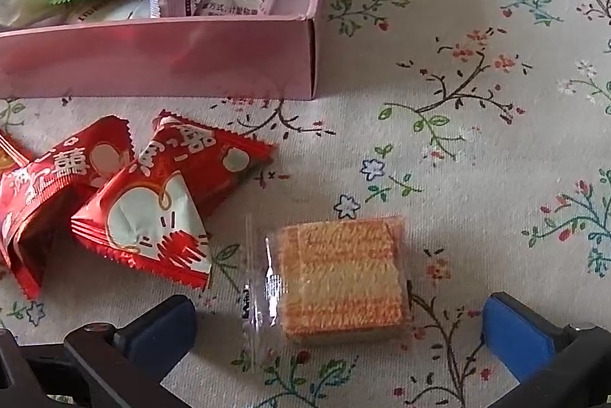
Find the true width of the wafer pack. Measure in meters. approx. 0.037 m
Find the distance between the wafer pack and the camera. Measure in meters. approx. 0.137 m
